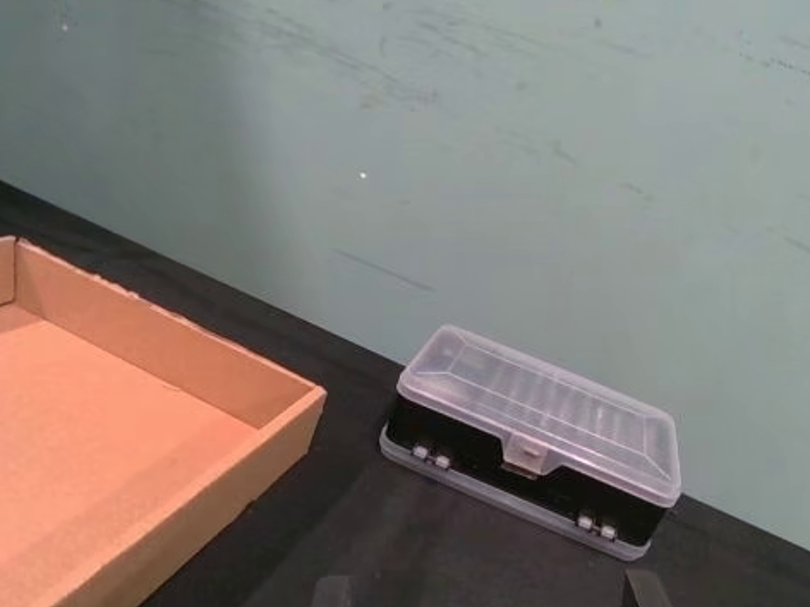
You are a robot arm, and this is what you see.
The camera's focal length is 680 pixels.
[request] how long is the thing, the box at (527,436)
[reply] 15.8 centimetres.
[request] Quick one: depth of the box at (527,436)?
[reply] 35.9 centimetres.
